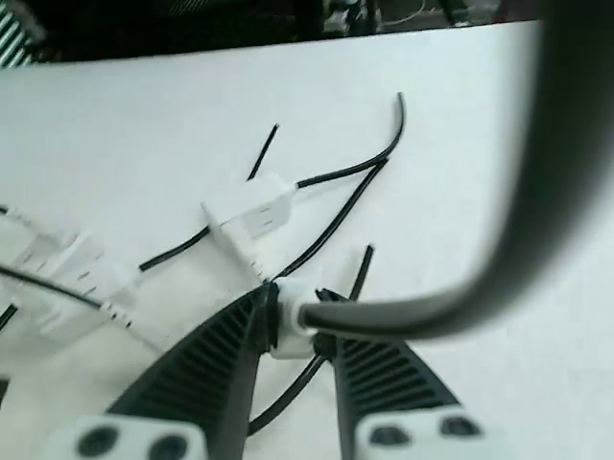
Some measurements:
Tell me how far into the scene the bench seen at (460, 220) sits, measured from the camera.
Roughly 24.8 cm
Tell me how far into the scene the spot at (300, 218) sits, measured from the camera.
Roughly 25.7 cm
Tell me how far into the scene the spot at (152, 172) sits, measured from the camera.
Roughly 28.7 cm
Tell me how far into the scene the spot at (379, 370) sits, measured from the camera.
Roughly 9.4 cm
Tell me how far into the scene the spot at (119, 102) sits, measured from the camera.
Roughly 33.2 cm
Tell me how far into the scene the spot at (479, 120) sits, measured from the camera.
Roughly 29.0 cm
